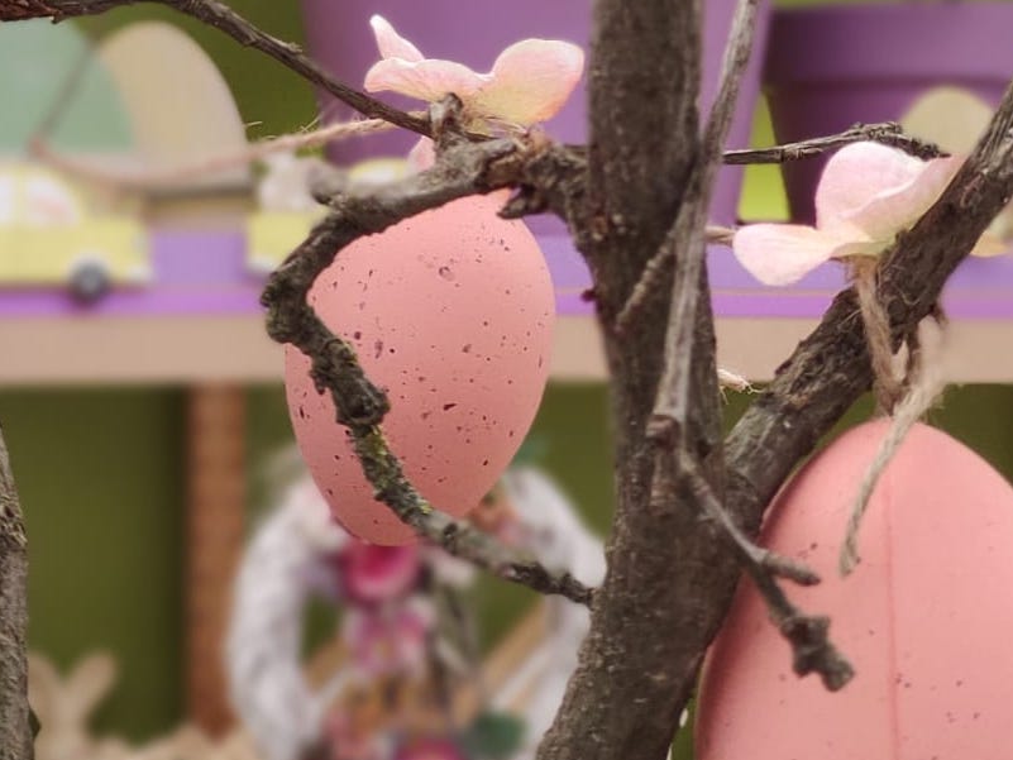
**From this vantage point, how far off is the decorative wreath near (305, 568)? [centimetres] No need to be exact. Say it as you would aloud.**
One hundred seventy-seven centimetres.

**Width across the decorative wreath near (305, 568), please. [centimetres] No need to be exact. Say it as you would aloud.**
Twenty centimetres.

